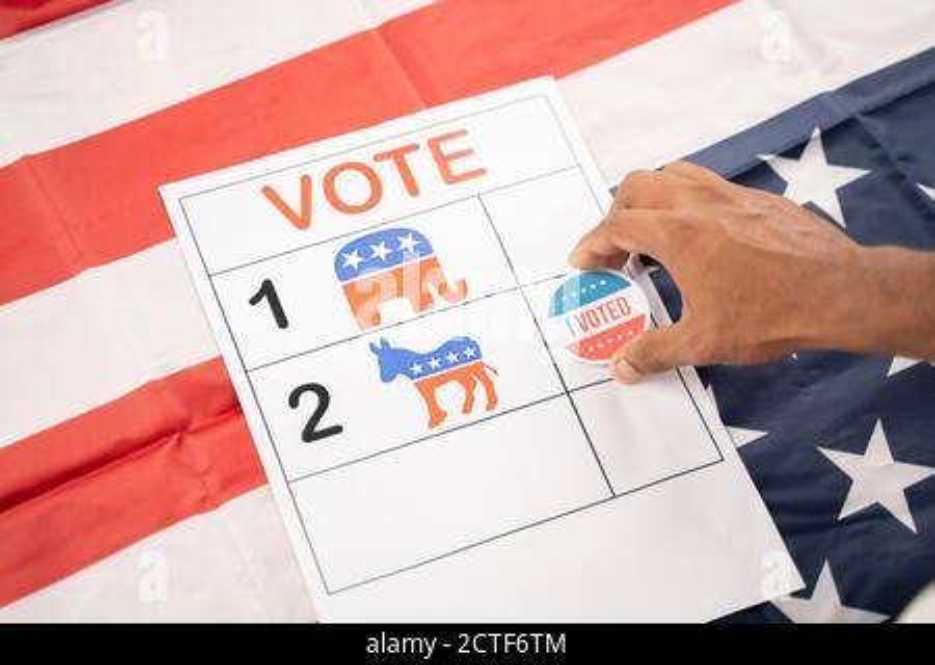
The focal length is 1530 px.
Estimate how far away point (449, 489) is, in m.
0.744
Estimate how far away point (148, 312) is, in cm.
78.3
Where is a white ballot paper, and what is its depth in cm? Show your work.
Location: (462, 385)
Endpoints: (256, 161), (680, 616)
Size in pixels = √((680 − 256)² + (616 − 161)²) = 622 px
Actual size ≈ 31.0 cm
Distance = focal length × actual size ÷ size in pixels = 1530 × 31.0 ÷ 622 = 76.3 cm
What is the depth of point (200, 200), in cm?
80.6
